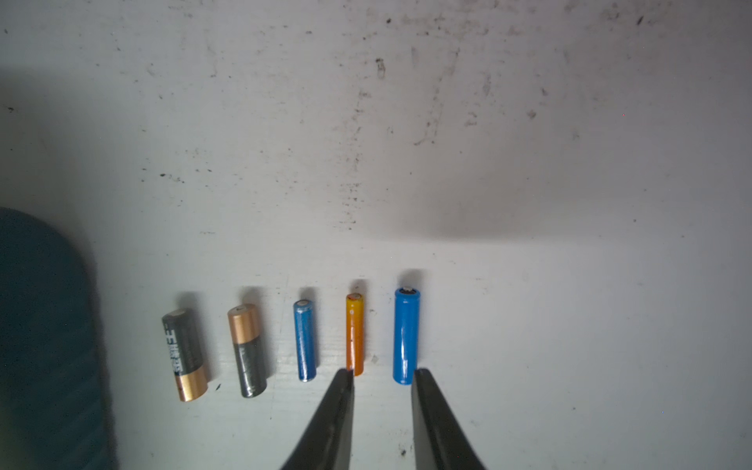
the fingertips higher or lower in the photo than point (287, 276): lower
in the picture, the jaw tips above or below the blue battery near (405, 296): below
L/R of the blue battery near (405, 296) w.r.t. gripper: right
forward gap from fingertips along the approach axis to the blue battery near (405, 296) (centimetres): 4.9
